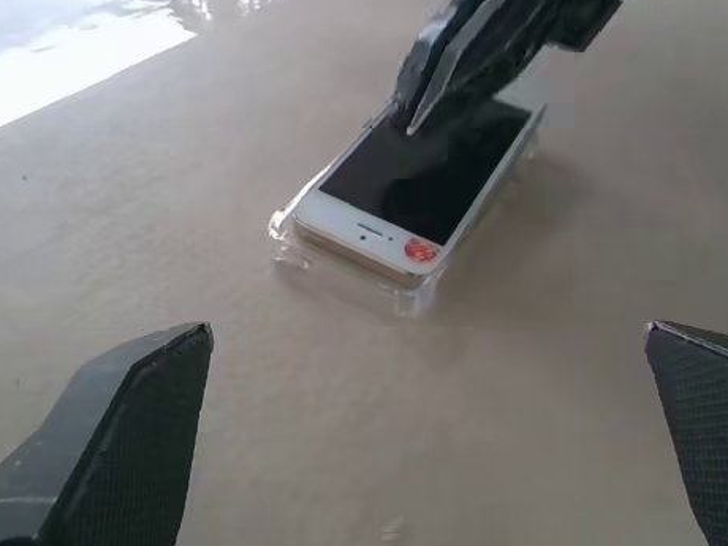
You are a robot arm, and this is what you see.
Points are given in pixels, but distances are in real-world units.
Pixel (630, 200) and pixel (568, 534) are 0.144 m apart.
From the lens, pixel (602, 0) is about 0.217 m away.
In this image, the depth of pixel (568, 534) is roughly 0.146 m.
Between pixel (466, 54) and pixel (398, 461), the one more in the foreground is pixel (398, 461).
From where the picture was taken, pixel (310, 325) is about 0.187 m away.
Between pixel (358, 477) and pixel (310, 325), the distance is 0.051 m.
